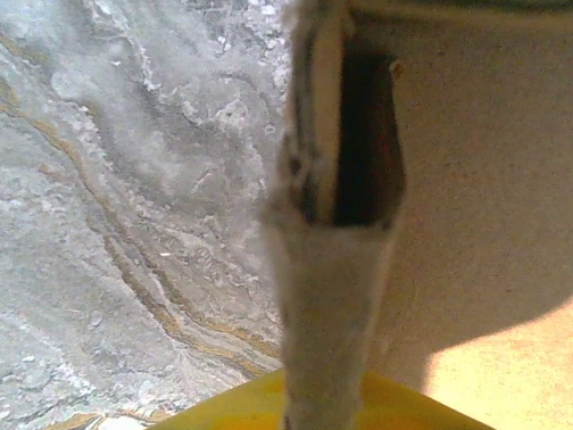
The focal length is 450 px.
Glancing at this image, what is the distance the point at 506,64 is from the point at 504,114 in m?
0.01

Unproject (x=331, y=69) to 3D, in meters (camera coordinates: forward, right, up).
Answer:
(0.107, 0.011, 0.035)

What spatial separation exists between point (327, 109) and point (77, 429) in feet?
0.33

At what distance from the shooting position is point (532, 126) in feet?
0.37

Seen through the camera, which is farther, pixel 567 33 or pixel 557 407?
pixel 557 407

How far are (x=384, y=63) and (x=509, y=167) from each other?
4.3 centimetres

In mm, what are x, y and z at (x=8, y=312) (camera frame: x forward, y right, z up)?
(103, -63, -22)

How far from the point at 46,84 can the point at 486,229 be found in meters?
0.11

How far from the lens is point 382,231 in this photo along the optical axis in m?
0.11

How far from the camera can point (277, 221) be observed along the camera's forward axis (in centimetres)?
11.3

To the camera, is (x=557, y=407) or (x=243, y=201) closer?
(x=243, y=201)

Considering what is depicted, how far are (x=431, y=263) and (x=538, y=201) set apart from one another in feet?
0.11

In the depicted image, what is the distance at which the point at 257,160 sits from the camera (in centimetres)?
10.9

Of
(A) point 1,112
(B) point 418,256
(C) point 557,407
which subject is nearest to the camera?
(A) point 1,112

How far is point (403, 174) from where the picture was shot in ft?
0.37

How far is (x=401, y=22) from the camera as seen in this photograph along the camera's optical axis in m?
0.11

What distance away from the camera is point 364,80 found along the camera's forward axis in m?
0.11

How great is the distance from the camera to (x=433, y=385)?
130 mm

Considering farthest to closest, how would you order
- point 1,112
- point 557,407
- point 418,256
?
1. point 557,407
2. point 418,256
3. point 1,112

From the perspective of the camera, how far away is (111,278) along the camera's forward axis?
0.11m

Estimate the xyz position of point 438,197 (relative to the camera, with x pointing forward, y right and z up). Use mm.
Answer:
(114, 40, 5)
